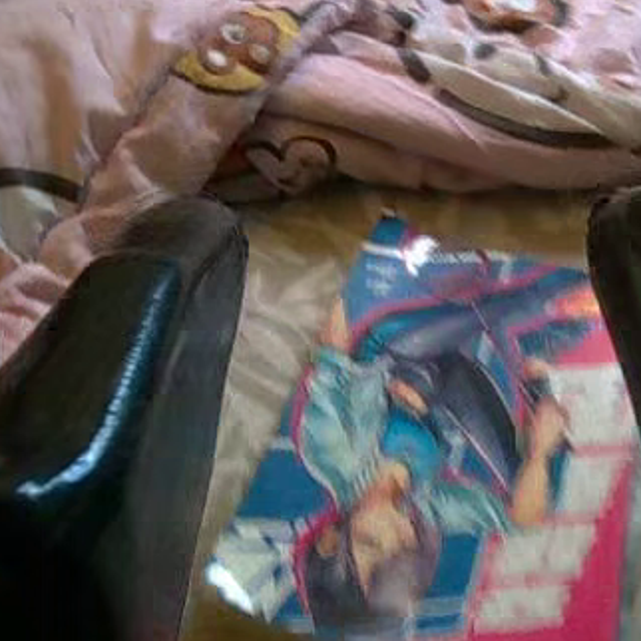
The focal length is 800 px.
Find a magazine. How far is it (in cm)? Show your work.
Pixel: (428, 524)
Edge pixels: (287, 407), (626, 510)
Size in pixels = √((626 − 287)² + (510 − 407)²) = 354 px
Actual size ≈ 13.2 cm
Depth = focal length × actual size ÷ size in pixels = 800 × 13.2 ÷ 354 = 29.8 cm
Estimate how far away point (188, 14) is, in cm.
39.6
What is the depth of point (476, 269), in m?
0.371
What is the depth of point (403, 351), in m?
0.336
